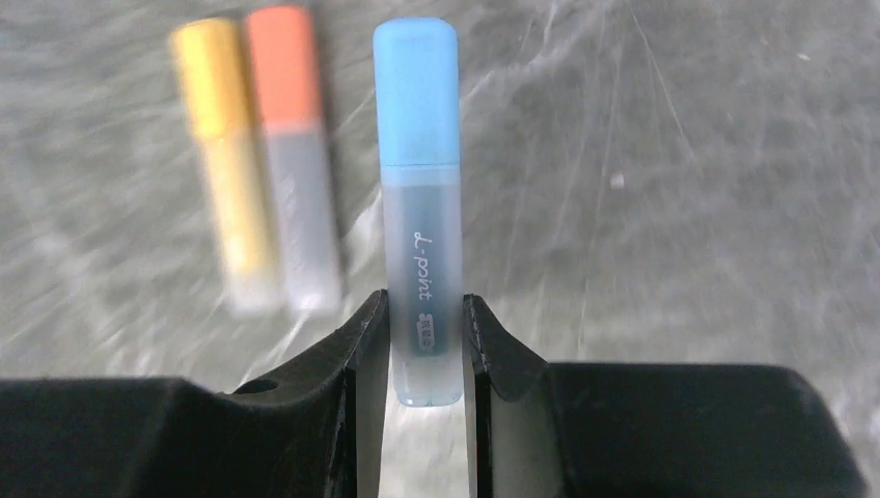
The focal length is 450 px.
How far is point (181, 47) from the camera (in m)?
0.170
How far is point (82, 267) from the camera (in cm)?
20.8
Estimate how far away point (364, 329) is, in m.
0.105
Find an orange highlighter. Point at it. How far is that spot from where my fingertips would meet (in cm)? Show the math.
Where the fingertips would meet: at (430, 303), depth ~ 14.9 cm
Orange highlighter: at (279, 26), depth ~ 16.4 cm
Ahead = object depth - fingertip depth = 16.4 - 14.9 = 1.5 cm
Right of the fingertips ~ -5.6 cm
Down from the fingertips ~ -10.0 cm
Distance = sqrt(ahead**2 + right**2 + down**2) = sqrt(1.5**2 + (-5.6)**2 + (-10.0)**2) = 11.6 cm
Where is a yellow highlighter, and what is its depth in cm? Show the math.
Location: (205, 42)
Edges: (203, 173), (257, 161)
Apparent size = sqrt((257 - 203)**2 + (173 - 161)**2) = 55 px
Real size ~ 2.2 cm
Depth = focal length * real size / apparent size = 450 * 2.2 / 55 = 18.0 cm
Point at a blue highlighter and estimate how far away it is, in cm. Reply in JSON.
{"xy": [413, 40], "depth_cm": 11.3}
